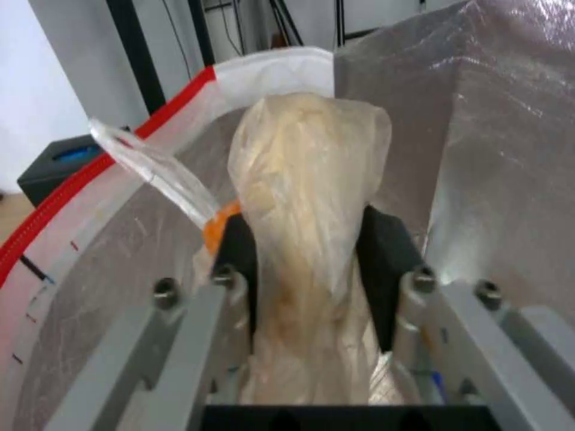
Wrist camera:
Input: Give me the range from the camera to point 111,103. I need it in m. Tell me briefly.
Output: Roughly 0.757 m from the viewpoint.
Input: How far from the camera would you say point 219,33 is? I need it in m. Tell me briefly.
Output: Close to 1.640 m.
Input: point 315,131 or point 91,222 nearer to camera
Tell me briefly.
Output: Point 315,131 is closest.
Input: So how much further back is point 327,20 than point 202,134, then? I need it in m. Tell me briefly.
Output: Point 327,20 is 2.445 m farther back.
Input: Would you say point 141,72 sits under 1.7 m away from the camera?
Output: Yes
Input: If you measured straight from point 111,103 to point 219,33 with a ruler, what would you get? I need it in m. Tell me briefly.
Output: approx 1.045 m
